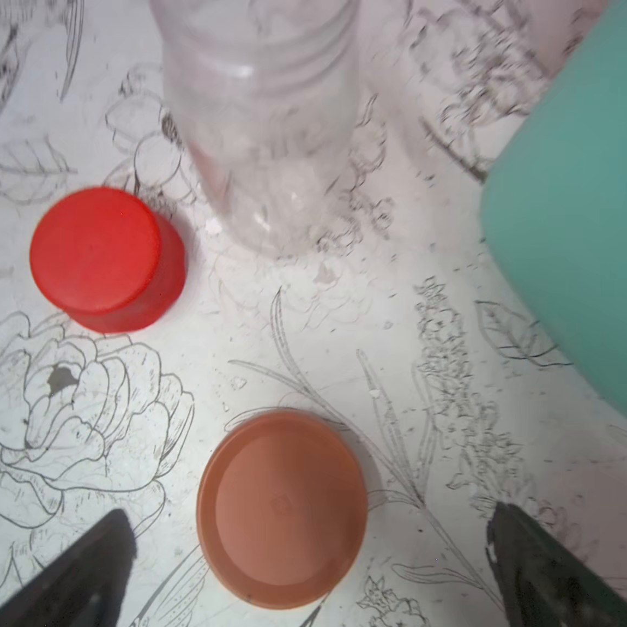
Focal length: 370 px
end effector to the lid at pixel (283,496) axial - 6 cm
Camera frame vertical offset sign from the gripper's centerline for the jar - up
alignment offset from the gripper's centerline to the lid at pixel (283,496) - left by 2 cm, then down by 6 cm
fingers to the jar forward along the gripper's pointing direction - 6 cm
